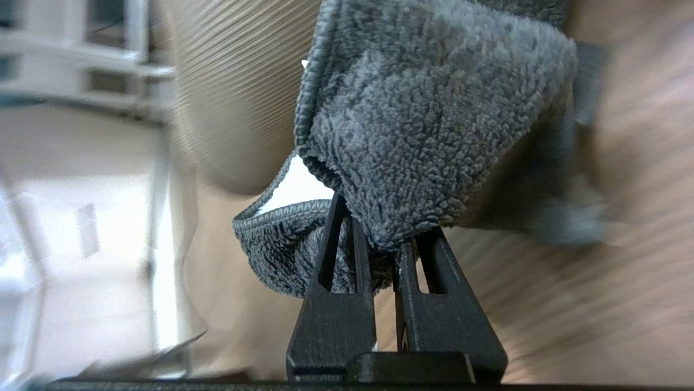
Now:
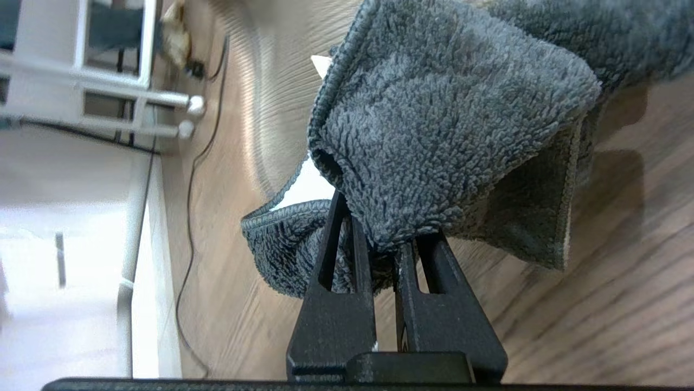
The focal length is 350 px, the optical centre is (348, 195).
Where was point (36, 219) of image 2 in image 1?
[66, 190]
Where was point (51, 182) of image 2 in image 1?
[76, 156]
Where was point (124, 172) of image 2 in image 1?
[139, 147]
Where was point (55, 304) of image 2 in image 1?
[89, 269]
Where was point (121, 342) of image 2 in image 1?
[149, 304]
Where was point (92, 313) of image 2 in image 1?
[123, 278]
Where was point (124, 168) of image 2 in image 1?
[140, 144]
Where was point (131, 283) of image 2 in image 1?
[153, 250]
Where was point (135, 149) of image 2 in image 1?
[150, 123]
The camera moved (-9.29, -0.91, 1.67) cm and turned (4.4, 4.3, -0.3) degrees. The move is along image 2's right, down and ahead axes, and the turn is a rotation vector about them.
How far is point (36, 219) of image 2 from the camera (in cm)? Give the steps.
Match in image 1: (66, 190)
Lens distortion: small
Corrected for the turn = (66, 190) rotated by (-4.4, -4.3, 0.3) degrees = (19, 216)
Shift in x = 19 - 36 = -17 px
Pixels from centre = 19 - 348 = -329 px
Depth = (focal length · move right - pixels from centre · move ahead) / shift = (350 · (-9.29) - (-329) · 1.67) / (-17) = (-3251.5 - (-549.43)) / (-17) = -2702.07 / (-17) = 158.9 cm
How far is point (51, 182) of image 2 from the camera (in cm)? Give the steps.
Match in image 1: (76, 156)
Lens distortion: small
Corrected for the turn = (76, 156) rotated by (-4.4, -4.3, 0.3) degrees = (33, 180)
Shift in x = 33 - 51 = -18 px
Pixels from centre = 33 - 348 = -315 px
Depth = (focal length · move right - pixels from centre · move ahead) / shift = (350 · (-9.29) - (-315) · 1.67) / (-18) = (-3251.5 - (-526.05)) / (-18) = -2725.45 / (-18) = 151.4 cm
